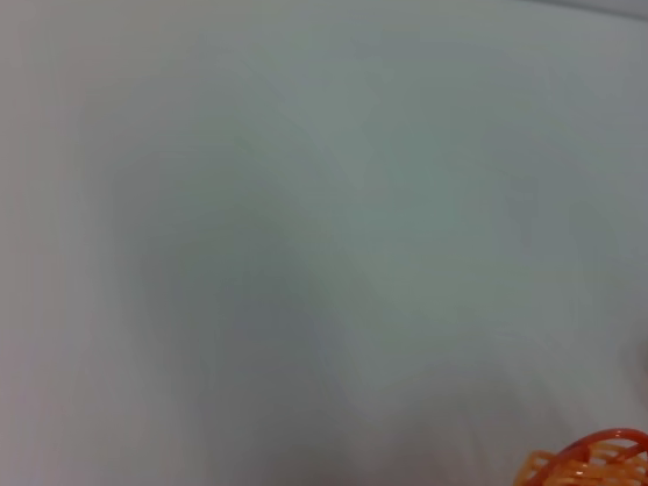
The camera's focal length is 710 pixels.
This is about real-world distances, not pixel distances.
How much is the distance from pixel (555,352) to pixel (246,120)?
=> The segment joining pixel (555,352) and pixel (246,120) has a length of 17.4 centimetres.
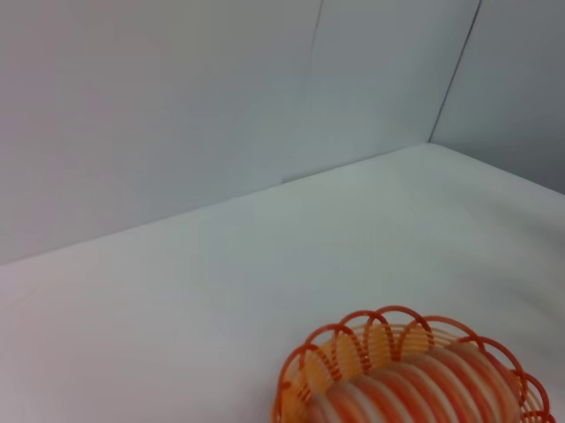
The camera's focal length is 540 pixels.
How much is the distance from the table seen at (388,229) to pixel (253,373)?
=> The segment joining the table seen at (388,229) and pixel (253,373) has a length of 27.4 centimetres.
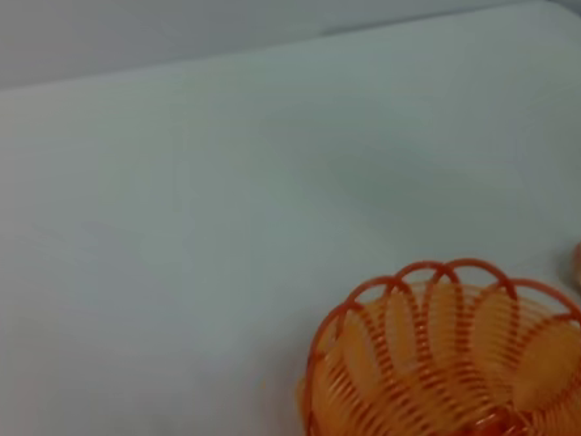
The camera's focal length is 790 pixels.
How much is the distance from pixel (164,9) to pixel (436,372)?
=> The segment joining pixel (164,9) and pixel (436,372) has a length of 25.9 centimetres.
